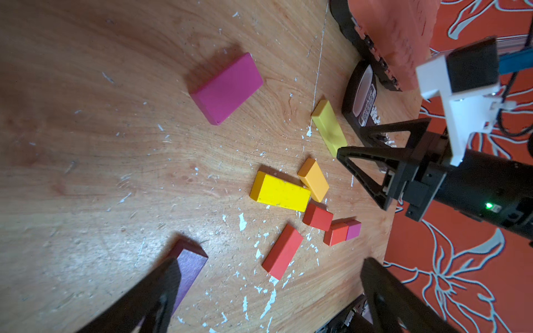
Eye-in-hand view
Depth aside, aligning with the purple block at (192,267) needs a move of 6.6 cm to the left and 5.9 cm down.
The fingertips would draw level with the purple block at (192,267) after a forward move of 4.1 cm.
